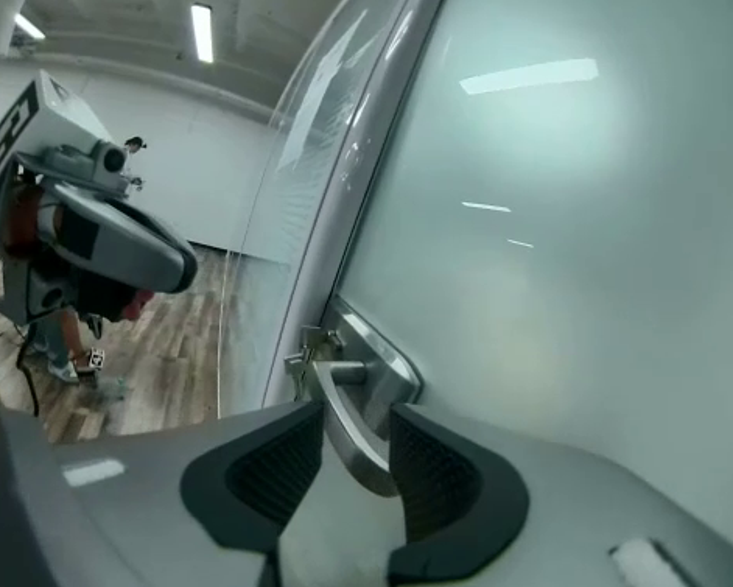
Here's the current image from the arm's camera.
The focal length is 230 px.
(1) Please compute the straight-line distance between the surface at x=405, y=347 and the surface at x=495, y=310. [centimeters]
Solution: I get 8.3 cm.
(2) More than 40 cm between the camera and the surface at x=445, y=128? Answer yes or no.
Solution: no
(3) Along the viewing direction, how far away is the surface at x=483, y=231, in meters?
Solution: That's 0.155 m.
